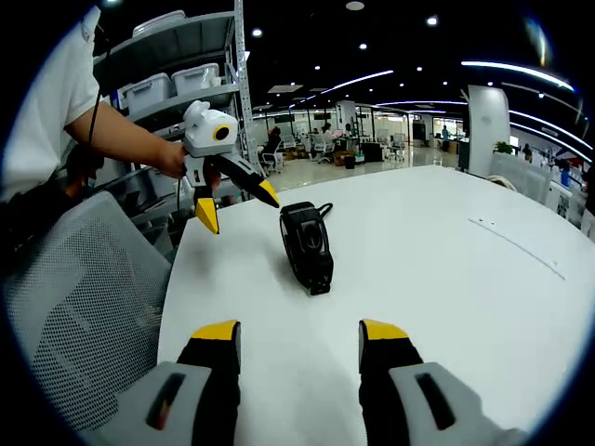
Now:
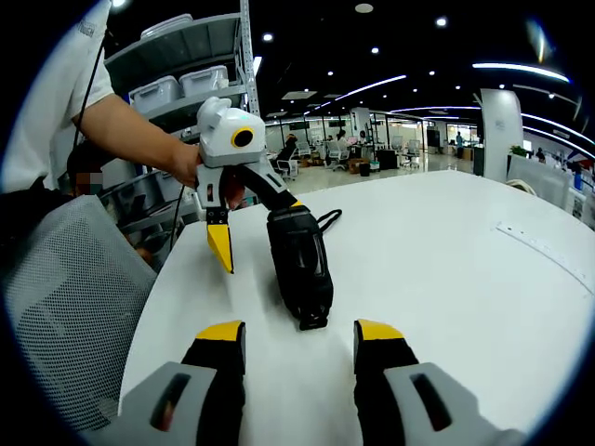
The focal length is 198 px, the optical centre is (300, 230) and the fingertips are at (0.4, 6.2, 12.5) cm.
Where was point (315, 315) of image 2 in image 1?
[322, 283]
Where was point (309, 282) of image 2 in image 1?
[315, 258]
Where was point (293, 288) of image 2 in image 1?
[304, 263]
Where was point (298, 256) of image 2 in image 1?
[310, 239]
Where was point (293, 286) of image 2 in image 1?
[304, 262]
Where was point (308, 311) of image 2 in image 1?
[316, 281]
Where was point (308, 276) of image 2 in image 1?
[315, 254]
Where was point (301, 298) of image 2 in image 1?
[309, 271]
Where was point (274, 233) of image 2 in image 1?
[289, 224]
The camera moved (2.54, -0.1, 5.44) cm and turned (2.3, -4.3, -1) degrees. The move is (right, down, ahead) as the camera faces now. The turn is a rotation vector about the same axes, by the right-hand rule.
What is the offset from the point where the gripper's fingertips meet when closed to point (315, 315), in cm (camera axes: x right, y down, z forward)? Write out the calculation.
In image 1: (322, 283)
Lens distortion: too large to triangulate
Depth ≈ 15.1 cm
Right of the camera ≈ 1.2 cm
Down from the camera ≈ 7.0 cm
Offset = (right, down, depth) - fingertips = (1.2, 7.0, 15.1) - (0.4, 6.2, 12.5) = (0.8, 0.8, 2.6) cm
Between the fingers? no
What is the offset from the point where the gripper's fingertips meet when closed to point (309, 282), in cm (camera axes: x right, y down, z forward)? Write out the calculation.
In image 1: (315, 258)
Lens distortion: small
With the camera's turn undone = (315, 258) rotated by (-2.3, 4.3, 1) degrees = (330, 267)
Parallax in x = 330 - 309 = 21 px
Pixels from centre = 330 - 300 = 30 px
Depth = (focal length × move right - pixels from centre × move ahead) / parallax = (198 × 2.54 - 30 × 5.44) / 21 = (502.92 - 163.2) / 21 = 339.72 / 21 = 16.2 cm
Right of the camera = (x - centre x) × depth / focal length = (309 - 300) × 16.2 / 198 = 0.7 cm
Down from the camera = (y - centre y) × depth / focal length = (282 - 230) × 16.2 / 198 = 4.3 cm
Offset = (right, down, depth) - fingertips = (0.7, 4.3, 16.2) - (0.4, 6.2, 12.5) = (0.3, -1.9, 3.7) cm
Between the fingers? no
